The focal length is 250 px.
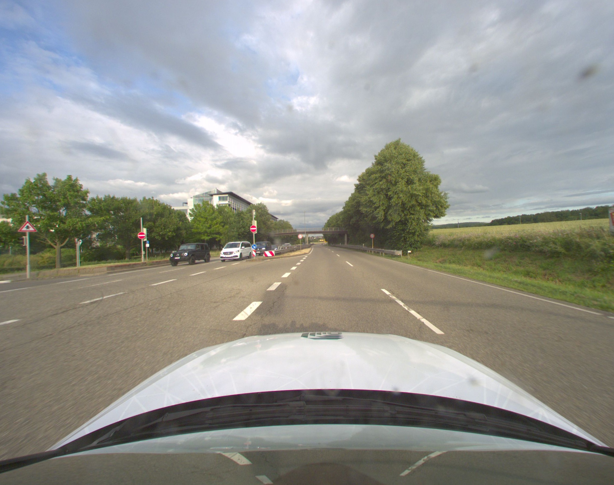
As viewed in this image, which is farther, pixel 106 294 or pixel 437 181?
pixel 437 181

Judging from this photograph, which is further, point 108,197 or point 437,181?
point 108,197

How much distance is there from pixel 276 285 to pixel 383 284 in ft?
12.3

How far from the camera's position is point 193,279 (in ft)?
36.9

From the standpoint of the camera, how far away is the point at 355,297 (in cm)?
672

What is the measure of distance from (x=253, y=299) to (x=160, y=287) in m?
4.82

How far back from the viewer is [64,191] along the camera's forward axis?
1144 inches

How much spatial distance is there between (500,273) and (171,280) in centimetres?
1531

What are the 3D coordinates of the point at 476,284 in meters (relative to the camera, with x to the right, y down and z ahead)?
(5.82, 1.41, 8.31)

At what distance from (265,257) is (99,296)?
17.1 meters

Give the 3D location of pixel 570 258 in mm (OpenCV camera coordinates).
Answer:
(11155, 676, 10059)

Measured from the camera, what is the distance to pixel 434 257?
20.6 meters

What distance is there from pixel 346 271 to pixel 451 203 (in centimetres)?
1964

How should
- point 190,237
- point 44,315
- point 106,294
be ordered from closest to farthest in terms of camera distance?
point 44,315
point 106,294
point 190,237

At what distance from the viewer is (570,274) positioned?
9403mm

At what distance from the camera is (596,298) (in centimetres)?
609

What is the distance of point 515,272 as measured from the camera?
11.4 metres

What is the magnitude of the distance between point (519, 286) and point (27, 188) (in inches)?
1630

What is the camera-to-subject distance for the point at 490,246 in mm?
15588

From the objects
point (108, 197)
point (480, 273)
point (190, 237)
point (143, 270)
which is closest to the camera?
point (480, 273)

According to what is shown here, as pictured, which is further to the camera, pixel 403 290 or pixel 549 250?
pixel 549 250

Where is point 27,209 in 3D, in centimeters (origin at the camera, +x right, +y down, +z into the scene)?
(-2960, -347, 2792)

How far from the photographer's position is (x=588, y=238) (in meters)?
9.75
